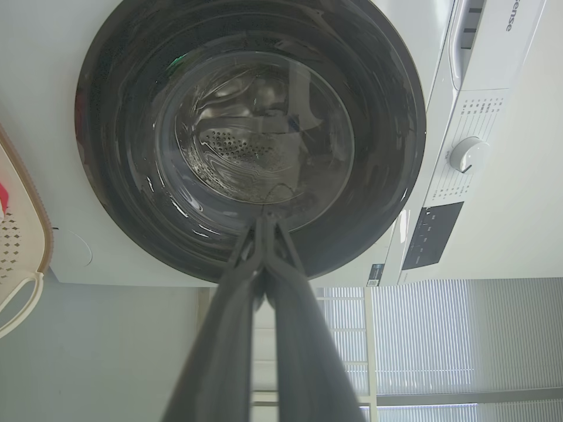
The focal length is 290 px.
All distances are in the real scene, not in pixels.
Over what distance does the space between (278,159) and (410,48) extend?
24.8cm

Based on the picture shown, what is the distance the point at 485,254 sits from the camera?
2.031 ft

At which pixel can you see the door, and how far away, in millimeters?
(131,193), 447 millimeters

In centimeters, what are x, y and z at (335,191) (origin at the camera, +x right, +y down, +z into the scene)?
(8.8, -3.3, 47.5)

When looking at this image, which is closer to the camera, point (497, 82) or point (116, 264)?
point (497, 82)

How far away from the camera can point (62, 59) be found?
1.206 ft

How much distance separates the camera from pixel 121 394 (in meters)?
0.94

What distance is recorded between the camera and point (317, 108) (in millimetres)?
425

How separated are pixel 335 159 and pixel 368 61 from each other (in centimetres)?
15.1

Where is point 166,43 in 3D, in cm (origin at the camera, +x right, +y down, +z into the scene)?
(-14.2, -20.7, 33.9)

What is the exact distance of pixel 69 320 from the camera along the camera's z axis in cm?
69.9

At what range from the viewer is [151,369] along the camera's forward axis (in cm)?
114.4

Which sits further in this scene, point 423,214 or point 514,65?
point 423,214

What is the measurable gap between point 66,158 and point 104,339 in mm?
640

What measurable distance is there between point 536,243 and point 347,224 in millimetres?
456

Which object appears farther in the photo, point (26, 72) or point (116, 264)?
point (116, 264)

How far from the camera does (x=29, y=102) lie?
0.40 meters

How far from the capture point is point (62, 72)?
14.83 inches
